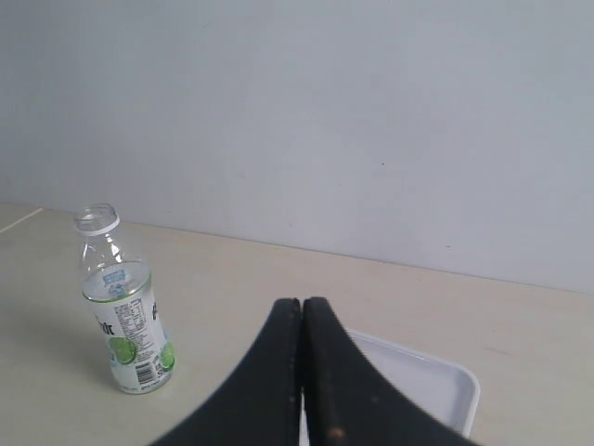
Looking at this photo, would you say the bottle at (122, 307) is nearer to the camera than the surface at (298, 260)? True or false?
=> true
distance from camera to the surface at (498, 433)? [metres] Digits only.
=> 0.443
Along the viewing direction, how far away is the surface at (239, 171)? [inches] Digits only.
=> 29.4
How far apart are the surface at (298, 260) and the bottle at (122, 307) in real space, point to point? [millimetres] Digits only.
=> 322
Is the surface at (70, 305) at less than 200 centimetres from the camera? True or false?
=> true
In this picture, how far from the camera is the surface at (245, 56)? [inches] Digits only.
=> 25.1
